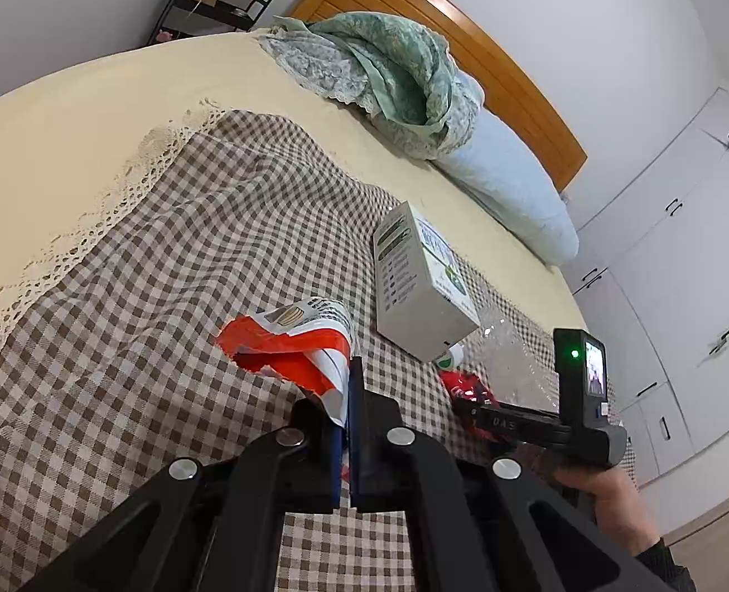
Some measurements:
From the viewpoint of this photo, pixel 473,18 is 47.8 in away.
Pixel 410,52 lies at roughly 26.5 in from the camera.
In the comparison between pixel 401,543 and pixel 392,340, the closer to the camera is pixel 401,543.
